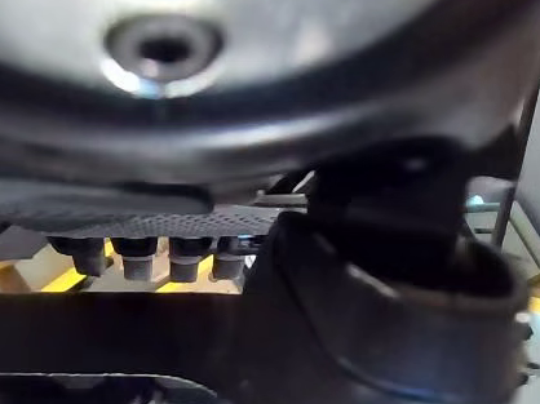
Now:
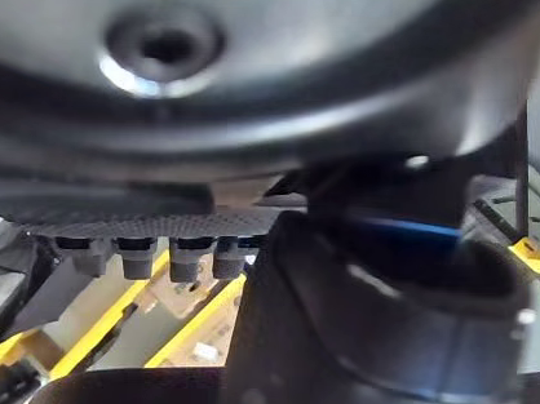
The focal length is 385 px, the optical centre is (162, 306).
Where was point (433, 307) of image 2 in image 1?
on the gripper
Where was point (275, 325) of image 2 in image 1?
on the gripper
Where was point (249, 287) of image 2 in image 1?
on the gripper
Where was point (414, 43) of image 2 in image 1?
on the gripper
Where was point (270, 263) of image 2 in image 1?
on the gripper
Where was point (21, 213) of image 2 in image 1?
on the gripper
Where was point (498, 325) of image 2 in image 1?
on the gripper
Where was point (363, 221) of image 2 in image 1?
on the gripper
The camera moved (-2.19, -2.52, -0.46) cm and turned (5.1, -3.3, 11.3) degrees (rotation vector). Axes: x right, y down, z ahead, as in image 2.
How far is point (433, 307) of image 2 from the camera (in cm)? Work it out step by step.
Same point in image 1: it moves with the camera, so can't triangulate
Depth by eye ≈ 4.4 cm
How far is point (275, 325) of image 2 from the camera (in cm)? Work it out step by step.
Same point in image 1: it moves with the camera, so can't triangulate
Depth by eye ≈ 5.8 cm
